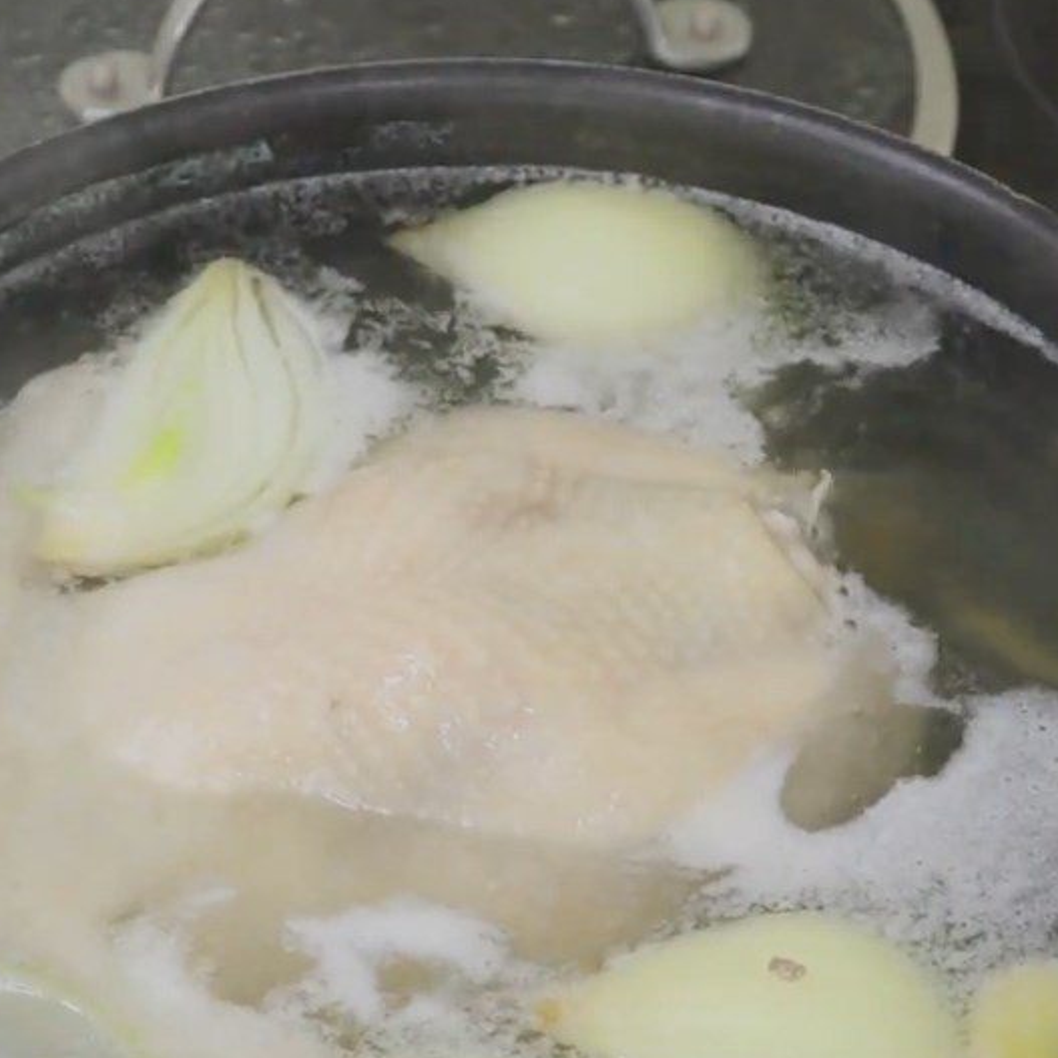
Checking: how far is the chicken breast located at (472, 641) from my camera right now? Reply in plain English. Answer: Estimated at 605 mm.
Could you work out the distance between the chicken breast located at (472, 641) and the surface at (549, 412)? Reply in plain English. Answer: Estimated: 65 mm.
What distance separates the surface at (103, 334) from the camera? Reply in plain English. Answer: Its depth is about 665 mm.
